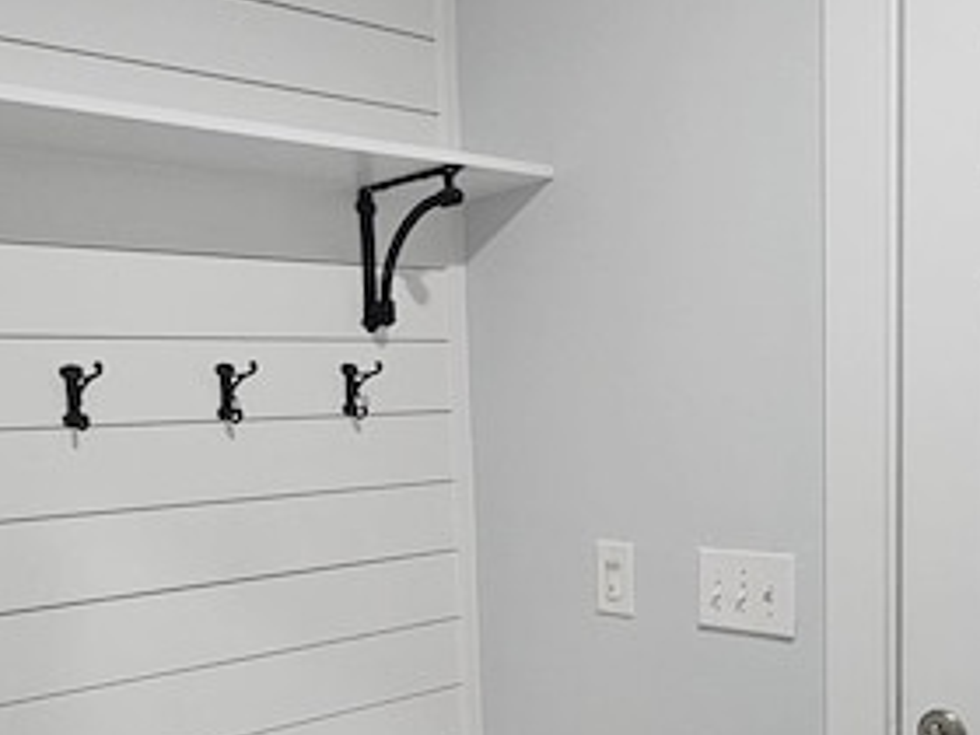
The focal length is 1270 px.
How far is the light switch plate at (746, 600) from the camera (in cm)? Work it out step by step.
Endpoints: (697, 596), (796, 596)
Real size ≈ 14.8 cm
Size in pixels = 796 - 697 = 99 px
Distance from the camera = focal length · real size / size in pixels = 1270 · 14.8 / 99 = 189.9 cm
